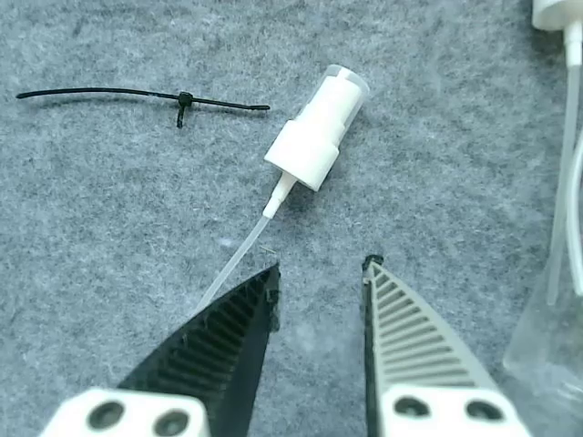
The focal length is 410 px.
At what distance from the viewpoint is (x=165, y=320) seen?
0.174 m

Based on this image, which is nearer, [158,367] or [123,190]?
[158,367]

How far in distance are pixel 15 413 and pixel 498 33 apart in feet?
0.848

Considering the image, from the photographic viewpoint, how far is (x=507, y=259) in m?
0.150

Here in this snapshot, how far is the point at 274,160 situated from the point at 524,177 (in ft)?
0.294

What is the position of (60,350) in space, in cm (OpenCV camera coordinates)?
(-10.2, 5.8, 18.3)

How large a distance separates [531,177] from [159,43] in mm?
155

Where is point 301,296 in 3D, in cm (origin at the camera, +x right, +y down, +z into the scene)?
(0.4, 3.1, 16.3)

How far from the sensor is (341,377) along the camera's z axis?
16.1 cm

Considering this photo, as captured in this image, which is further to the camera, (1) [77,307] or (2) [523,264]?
(1) [77,307]

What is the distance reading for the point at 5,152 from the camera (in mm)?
187

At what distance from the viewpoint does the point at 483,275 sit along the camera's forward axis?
15.1cm

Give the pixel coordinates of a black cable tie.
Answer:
(183, 98)

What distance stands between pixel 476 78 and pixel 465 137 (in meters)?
0.022

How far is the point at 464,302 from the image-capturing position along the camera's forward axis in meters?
0.152

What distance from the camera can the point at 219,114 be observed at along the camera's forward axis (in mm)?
168

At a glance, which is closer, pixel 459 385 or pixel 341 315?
pixel 459 385

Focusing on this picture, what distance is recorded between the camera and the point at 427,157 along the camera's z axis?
154 mm
